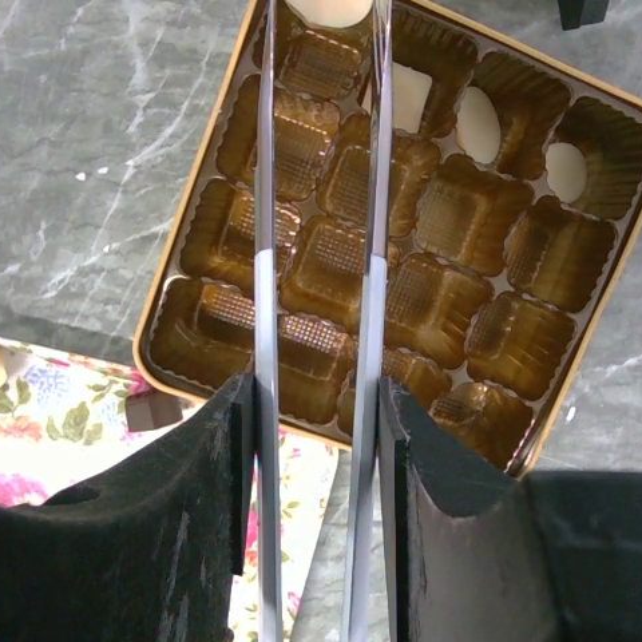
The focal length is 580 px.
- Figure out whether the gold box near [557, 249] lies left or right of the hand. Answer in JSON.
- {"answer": "right"}
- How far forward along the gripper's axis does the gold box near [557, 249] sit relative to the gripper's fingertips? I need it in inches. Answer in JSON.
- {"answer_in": 4.2}
